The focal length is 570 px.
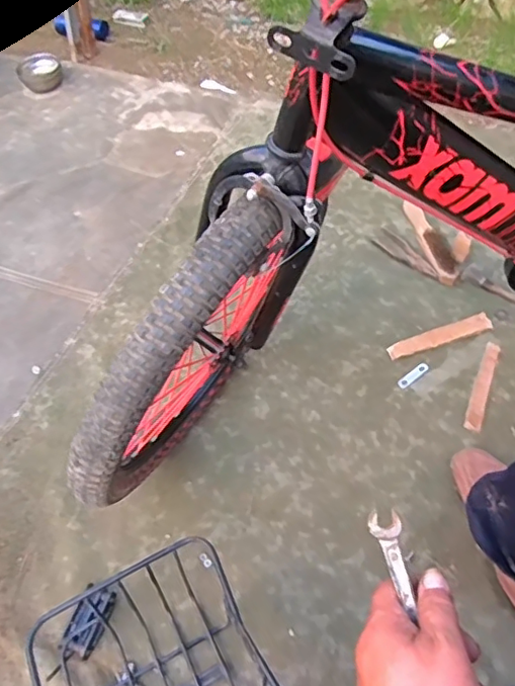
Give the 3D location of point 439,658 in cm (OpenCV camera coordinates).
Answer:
(10.4, 17.9, 32.2)

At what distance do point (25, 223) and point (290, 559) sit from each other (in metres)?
0.94

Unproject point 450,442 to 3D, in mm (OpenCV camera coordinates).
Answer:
(308, 159, 902)

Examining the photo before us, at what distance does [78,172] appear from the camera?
1393mm

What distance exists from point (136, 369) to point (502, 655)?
602 mm

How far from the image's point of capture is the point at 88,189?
1.35 meters

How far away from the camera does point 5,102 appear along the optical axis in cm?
156.8

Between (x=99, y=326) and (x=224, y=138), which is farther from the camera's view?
(x=224, y=138)

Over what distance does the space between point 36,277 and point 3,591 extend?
619mm

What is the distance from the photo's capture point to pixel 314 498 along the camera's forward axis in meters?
0.87

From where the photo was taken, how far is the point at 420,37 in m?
1.82

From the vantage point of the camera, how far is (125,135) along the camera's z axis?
4.829 ft

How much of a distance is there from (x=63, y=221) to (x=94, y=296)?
254mm

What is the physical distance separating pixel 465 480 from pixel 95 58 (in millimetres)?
1607

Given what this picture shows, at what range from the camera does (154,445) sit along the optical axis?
82.9 cm

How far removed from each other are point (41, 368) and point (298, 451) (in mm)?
497

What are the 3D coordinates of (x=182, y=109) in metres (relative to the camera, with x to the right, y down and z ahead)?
(-0.200, -0.625, 1.528)

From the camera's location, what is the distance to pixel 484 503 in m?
0.72

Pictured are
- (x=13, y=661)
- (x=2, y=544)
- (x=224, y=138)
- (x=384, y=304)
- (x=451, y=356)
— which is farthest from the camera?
(x=224, y=138)

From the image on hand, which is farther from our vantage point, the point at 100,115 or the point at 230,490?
the point at 100,115

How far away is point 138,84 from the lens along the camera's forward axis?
161.3cm

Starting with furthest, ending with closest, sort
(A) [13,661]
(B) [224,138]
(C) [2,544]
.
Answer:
(B) [224,138] → (C) [2,544] → (A) [13,661]
